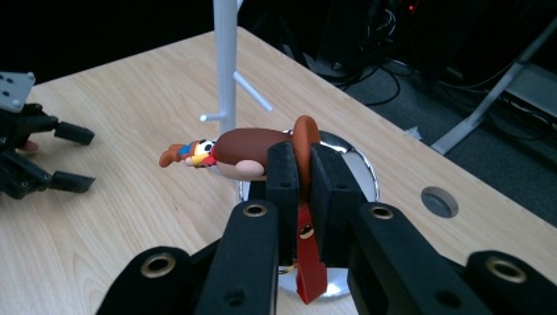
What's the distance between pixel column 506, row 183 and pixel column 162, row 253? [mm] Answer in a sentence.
The vector from pixel column 506, row 183 to pixel column 162, row 253 has a length of 1647 mm.

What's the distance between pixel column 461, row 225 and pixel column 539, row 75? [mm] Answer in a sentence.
The vector from pixel column 461, row 225 to pixel column 539, row 75 has a length of 1324 mm.

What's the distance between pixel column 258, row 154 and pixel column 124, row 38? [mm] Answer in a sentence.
The vector from pixel column 258, row 154 to pixel column 124, row 38 has a length of 930 mm.

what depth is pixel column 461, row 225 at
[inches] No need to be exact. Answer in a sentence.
Relative to the camera, pixel column 461, row 225 sits at a depth of 14 in.

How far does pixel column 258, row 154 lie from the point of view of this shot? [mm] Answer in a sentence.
Pixel column 258, row 154 is at a depth of 117 mm.

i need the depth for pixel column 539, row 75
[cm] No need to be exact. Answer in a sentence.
The camera is separated from pixel column 539, row 75 by 123 cm.

